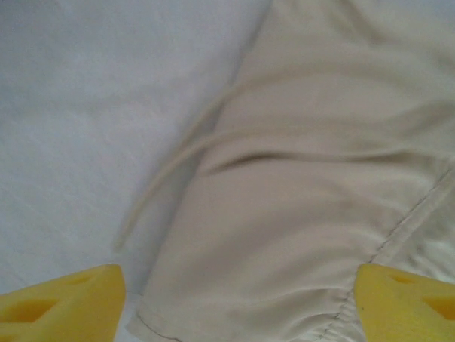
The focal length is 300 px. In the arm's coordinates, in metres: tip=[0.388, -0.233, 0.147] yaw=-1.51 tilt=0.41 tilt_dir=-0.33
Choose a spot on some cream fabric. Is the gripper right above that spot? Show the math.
Cream fabric: pixel (332, 75)
Going straight down, the gripper lands at: (211, 210)
Offset right in the image ≈ 0.086 m
Offset up in the image ≈ 0.090 m
Image right, in the arm's axes = (cos(yaw), sin(yaw)) = (cos(-1.51), sin(-1.51)) = (0.061, -0.998)
Image up, in the arm's axes = (-sin(yaw), cos(yaw)) = (0.998, 0.061)
Move = offset right × image right + offset up × image up = 0.086 × (0.061, -0.998) + 0.090 × (0.998, 0.061) = (0.095, -0.080) m
Target = tip + move = (0.388, -0.233) + (0.095, -0.080) = (0.483, -0.313) m
Distance to move = √(0.095² + (-0.080)²) = 0.124 m
Lined up (within 0.02 m)? 0.124 ≥ 0.02, so no
